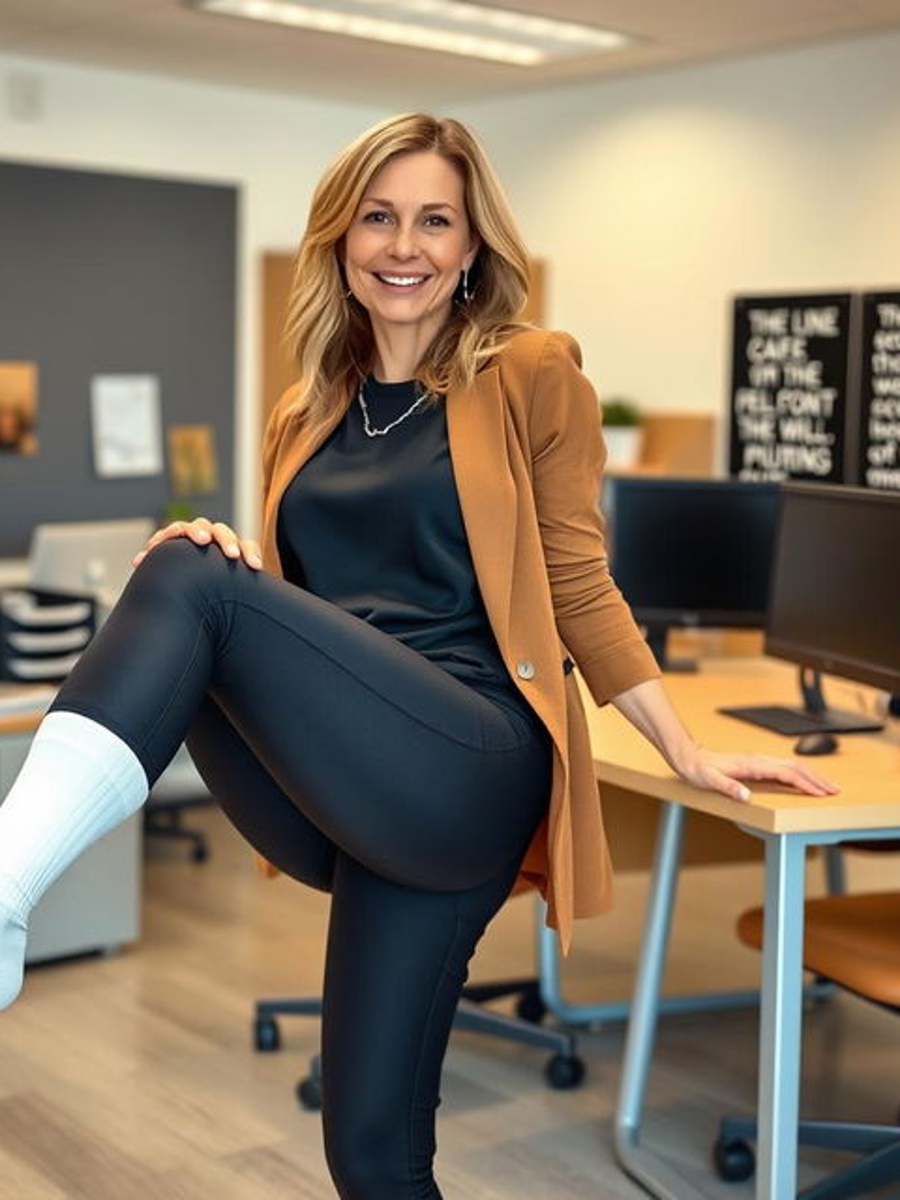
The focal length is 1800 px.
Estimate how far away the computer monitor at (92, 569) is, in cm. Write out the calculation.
Edge pixels: (30, 547), (145, 546)
True span ≈ 34.3 cm
Span in the image = √((145 − 30)² + (547 − 546)²) = 115 px
Distance = focal length × true span / span in the image = 1800 × 34.3 / 115 = 536.9 cm
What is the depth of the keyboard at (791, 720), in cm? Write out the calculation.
Edge pixels: (720, 714), (882, 723)
True span ≈ 30.4 cm
Span in the image = √((882 − 720)² + (723 − 714)²) = 162 px
Distance = focal length × true span / span in the image = 1800 × 30.4 / 162 = 337.8 cm
